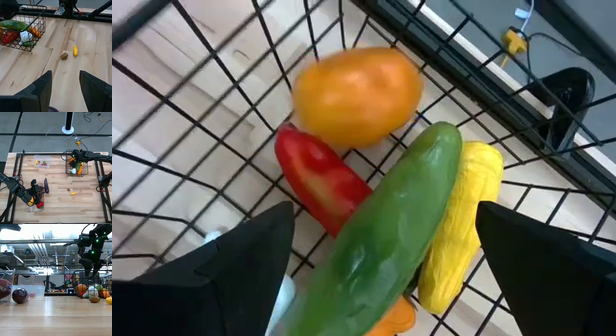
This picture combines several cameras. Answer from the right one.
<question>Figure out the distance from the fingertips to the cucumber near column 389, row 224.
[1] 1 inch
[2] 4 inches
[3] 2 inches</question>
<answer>[3] 2 inches</answer>
